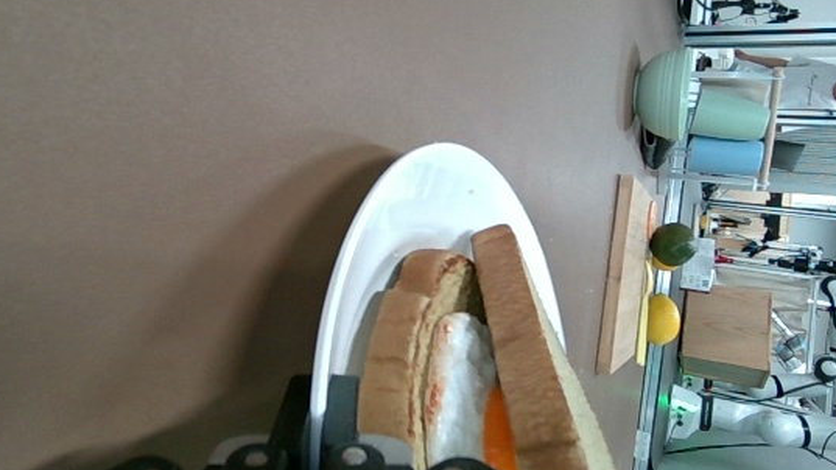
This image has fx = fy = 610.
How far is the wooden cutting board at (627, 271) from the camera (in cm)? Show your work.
Physical size ~ 23.7 cm
Endpoints: (616, 367), (639, 182)
Size in the image = sqrt((639 - 616)**2 + (367 - 182)**2) = 186 px
Distance = focal length * physical size / size in the image = 610 * 23.7 / 186 = 77.7 cm
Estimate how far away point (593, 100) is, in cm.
55.5
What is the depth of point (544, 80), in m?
0.403
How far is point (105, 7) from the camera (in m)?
0.120
